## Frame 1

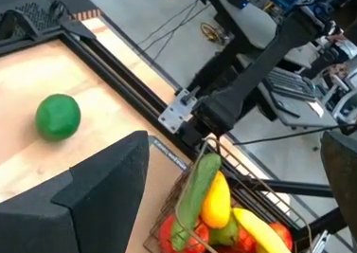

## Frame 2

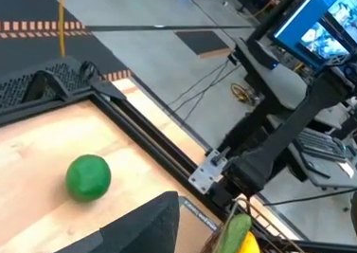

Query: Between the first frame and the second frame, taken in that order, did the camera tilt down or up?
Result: up
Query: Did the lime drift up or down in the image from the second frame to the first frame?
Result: up
